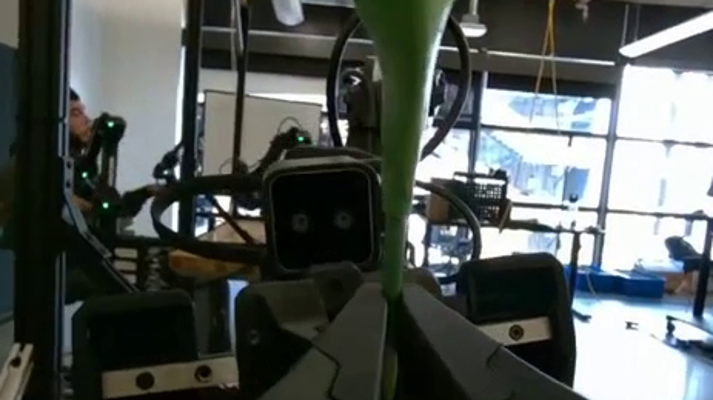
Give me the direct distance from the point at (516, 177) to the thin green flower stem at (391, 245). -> The direct distance between the point at (516, 177) and the thin green flower stem at (391, 245) works out to 481.7 cm.
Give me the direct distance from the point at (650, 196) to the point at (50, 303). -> The direct distance between the point at (650, 196) and the point at (50, 303) works out to 503.5 cm.
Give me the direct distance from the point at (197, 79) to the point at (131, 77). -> The direct distance between the point at (197, 79) and the point at (131, 77) works out to 289.3 cm.
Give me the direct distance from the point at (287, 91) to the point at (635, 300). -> The direct distance between the point at (287, 91) and the point at (635, 300) works out to 369.8 cm.
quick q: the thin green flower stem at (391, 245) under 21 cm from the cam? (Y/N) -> Y
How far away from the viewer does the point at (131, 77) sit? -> The distance from the camera to the point at (131, 77) is 418.4 cm.
